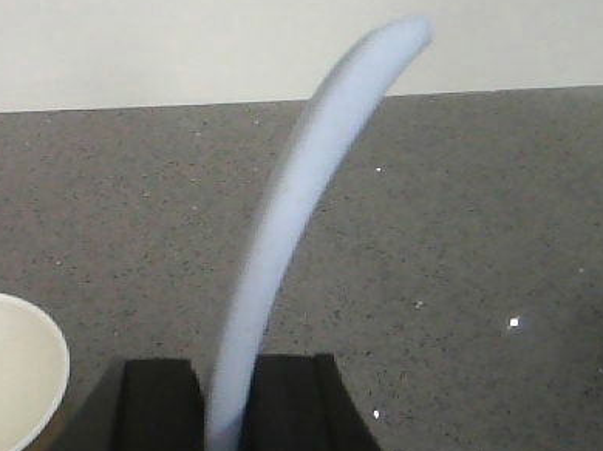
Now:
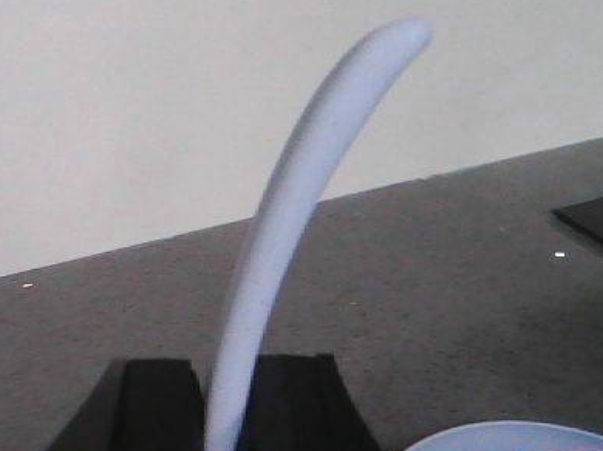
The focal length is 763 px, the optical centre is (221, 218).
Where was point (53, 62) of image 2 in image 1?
out of view
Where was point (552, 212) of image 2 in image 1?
out of view
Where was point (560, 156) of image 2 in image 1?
out of view
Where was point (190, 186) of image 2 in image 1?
[452, 41]
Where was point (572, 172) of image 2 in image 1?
out of view
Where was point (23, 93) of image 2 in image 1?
out of view
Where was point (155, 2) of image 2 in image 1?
out of view
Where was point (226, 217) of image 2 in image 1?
[480, 75]
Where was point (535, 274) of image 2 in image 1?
out of view
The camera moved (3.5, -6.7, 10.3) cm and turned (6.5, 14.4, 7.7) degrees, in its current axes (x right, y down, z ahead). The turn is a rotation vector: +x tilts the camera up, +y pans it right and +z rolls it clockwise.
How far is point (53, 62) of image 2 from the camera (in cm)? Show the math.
Match in image 1: out of view, so can't triangulate
Depth ≈ 54.3 cm
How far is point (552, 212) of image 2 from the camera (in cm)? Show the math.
Match in image 1: out of view, so can't triangulate
Depth ≈ 73.1 cm
